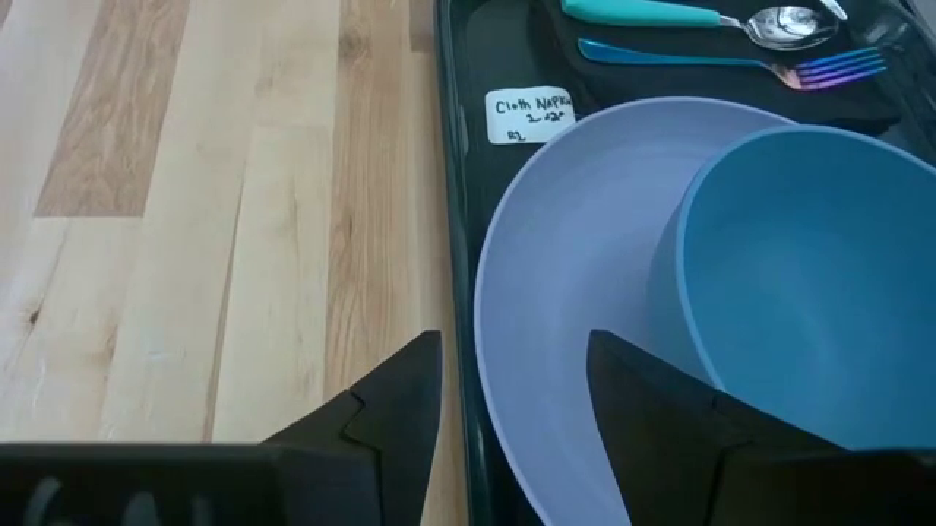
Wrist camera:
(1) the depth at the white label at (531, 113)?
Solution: 0.268m
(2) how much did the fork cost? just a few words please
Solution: can't tell from the photo
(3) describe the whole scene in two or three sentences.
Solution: a dark tray sits on a light wooden surface, holding a lavender plate with a blue bowl on it. a spoon with a teal handle and a shiny blue and purple fork lie near the top, close to a white label with handwriting on it. black gripper fingers reach in from the bottom of the view.
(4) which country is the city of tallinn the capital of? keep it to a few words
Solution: estonia
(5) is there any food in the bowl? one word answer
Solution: no
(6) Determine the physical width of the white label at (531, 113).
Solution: 0.050m
